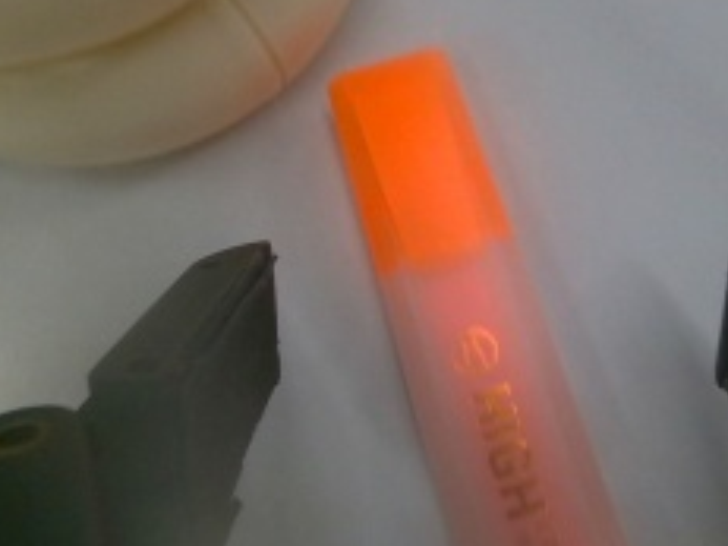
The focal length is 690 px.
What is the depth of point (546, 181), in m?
0.13
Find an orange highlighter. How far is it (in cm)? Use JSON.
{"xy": [527, 512], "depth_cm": 10.2}
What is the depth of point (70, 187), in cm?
13.5
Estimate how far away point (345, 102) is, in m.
0.12
